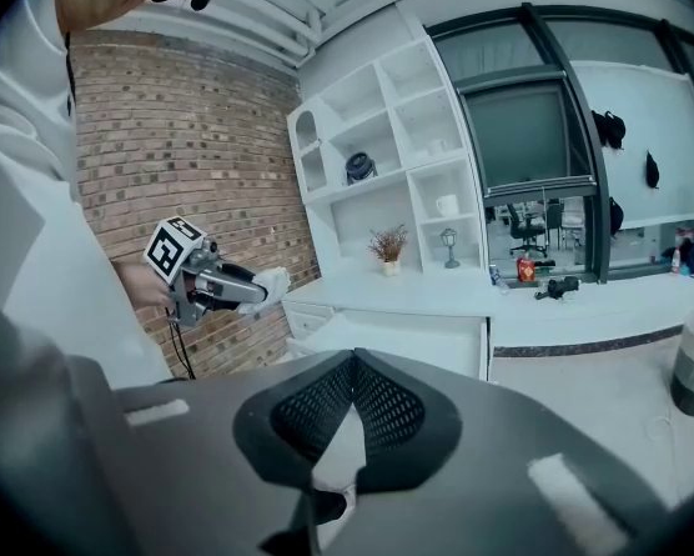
1. Say the depth of the surface at 268,155. Round it.
It's 107 cm away.
2. How far does the surface at 415,140 lie from the point of view of this shot? Round it.
It's 87 cm away.
3. Is the surface at 464,281 nearer than 30 cm to the camera or not?
no
4. Does the surface at 488,184 appear closer to the camera than the surface at 467,220 in this picture?
no
5. Give me the range from the camera to the surface at 499,186. Round it.
About 99 cm.
